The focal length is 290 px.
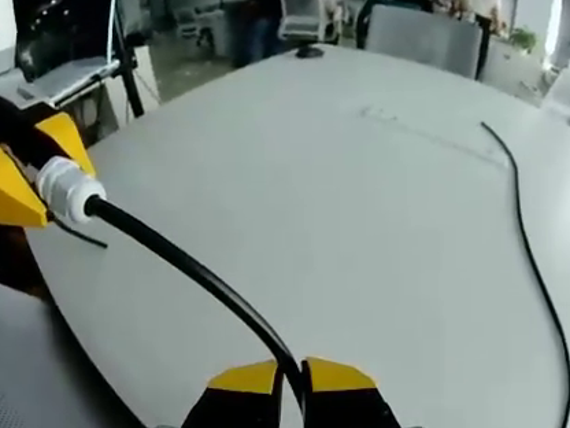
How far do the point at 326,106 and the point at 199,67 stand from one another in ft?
11.959

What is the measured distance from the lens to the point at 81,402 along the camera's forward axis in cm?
17.8

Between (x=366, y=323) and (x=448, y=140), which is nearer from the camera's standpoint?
(x=366, y=323)

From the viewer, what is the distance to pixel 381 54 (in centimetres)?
96.6

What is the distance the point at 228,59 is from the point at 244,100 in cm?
361.5

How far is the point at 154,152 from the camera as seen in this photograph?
466 millimetres

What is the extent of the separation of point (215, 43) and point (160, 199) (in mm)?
4277

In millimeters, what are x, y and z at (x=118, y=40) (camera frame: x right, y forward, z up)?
(-418, 548, 442)

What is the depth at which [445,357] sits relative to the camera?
202 millimetres

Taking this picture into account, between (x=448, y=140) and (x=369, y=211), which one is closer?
(x=369, y=211)

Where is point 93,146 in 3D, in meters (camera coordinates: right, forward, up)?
(-0.416, 0.522, 0.150)

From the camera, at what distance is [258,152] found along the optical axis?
0.441 meters

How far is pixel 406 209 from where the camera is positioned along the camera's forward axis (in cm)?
33.7

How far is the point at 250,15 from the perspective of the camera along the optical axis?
260.4 centimetres

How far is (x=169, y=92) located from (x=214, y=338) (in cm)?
323.8

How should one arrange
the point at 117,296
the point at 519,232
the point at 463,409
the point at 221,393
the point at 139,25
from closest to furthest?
the point at 221,393 < the point at 463,409 < the point at 117,296 < the point at 519,232 < the point at 139,25

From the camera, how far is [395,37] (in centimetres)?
91.3

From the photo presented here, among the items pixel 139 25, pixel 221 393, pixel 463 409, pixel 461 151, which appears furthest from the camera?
pixel 139 25

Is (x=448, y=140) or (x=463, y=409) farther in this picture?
(x=448, y=140)

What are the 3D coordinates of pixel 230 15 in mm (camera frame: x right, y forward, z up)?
(-611, 2728, 2277)

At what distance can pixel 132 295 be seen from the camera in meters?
0.263

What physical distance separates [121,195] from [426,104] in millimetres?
651

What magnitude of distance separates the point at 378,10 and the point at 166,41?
4514 millimetres
